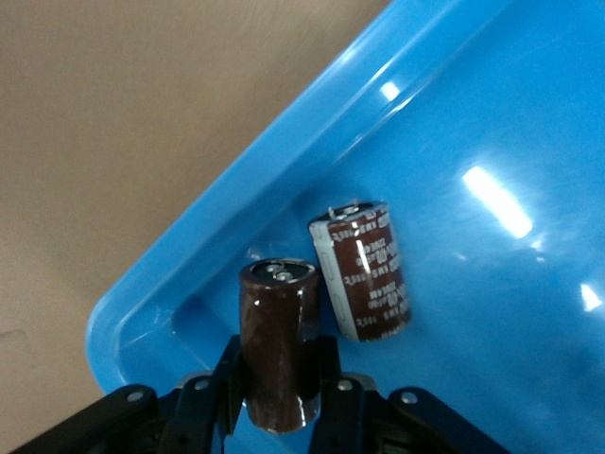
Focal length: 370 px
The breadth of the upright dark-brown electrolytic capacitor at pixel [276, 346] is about 2.8 cm.
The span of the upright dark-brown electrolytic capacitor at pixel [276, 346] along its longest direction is 6.5 cm.
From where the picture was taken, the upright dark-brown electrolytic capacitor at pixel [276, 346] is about 13.2 cm away.
